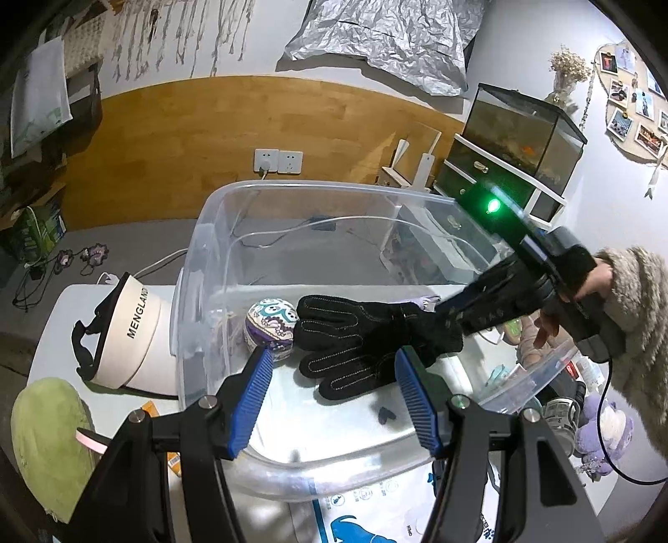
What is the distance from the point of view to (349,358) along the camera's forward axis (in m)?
0.283

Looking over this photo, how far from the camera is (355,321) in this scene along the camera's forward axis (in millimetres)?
306

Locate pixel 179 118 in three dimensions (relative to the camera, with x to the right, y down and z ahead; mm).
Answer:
(-509, -560, 604)

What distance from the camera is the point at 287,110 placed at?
2.258 feet

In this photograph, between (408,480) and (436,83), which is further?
(436,83)

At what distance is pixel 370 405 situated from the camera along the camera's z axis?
0.980 ft

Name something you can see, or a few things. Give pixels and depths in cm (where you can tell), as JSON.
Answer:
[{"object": "patterned ball", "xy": [269, 324]}, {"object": "black glove", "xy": [359, 343]}, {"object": "cream visor cap", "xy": [130, 334], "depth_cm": 21.6}, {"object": "fish tank", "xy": [522, 134], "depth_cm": 39.7}, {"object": "purple plush toy", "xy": [606, 435]}, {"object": "clear plastic bin", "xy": [196, 267]}]

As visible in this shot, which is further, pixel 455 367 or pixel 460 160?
pixel 460 160

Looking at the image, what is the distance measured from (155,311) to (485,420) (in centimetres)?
32.9

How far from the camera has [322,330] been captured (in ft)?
0.941

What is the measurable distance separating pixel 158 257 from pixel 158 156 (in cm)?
37.4

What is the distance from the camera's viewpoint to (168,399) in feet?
0.826

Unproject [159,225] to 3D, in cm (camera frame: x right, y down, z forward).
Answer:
(-67.2, -23.7, 81.5)

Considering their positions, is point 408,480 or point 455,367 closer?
point 408,480

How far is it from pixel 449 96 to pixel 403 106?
0.196m

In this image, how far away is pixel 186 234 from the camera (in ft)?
2.625

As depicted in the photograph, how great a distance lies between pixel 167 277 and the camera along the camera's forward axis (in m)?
0.654

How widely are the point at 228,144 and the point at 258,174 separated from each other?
0.161 metres
